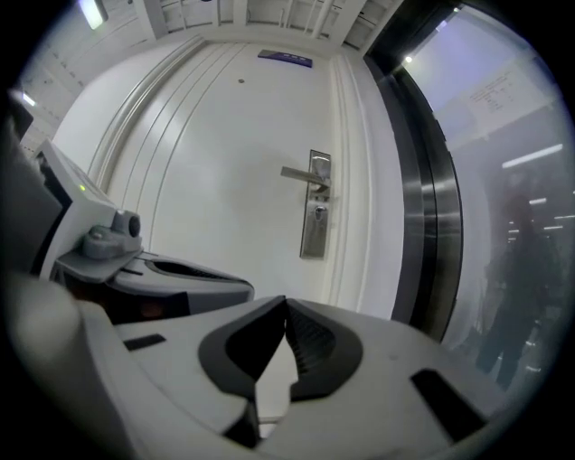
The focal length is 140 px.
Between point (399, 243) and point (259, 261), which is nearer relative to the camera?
point (259, 261)

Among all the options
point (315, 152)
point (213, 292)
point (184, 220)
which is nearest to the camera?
point (213, 292)

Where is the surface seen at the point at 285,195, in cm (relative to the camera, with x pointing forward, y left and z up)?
(37.5, 0.6, 9.6)

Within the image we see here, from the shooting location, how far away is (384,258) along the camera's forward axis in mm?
391

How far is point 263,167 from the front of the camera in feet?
1.204

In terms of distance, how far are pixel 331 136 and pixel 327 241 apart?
0.368 meters

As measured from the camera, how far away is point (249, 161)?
0.360m

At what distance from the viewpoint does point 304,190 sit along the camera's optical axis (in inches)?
15.23

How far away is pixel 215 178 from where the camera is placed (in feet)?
1.116

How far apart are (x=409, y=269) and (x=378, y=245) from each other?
0.167m

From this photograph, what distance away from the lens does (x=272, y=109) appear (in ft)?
1.254

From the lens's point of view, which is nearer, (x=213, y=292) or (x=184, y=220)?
(x=213, y=292)

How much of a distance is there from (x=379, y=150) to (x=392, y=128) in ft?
0.759

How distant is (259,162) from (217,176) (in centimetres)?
12.5

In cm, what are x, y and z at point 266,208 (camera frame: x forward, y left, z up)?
(36.4, 5.8, 5.9)

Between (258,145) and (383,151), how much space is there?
0.471m

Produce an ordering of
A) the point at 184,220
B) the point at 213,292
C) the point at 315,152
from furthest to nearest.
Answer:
1. the point at 315,152
2. the point at 184,220
3. the point at 213,292

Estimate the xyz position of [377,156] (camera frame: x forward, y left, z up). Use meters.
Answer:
(0.407, -0.327, 0.265)

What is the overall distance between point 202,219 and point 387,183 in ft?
1.987

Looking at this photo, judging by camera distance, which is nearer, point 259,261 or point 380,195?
point 259,261

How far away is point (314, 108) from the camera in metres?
0.413

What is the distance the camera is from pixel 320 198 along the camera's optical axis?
378 millimetres

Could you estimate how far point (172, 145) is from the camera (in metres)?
0.315
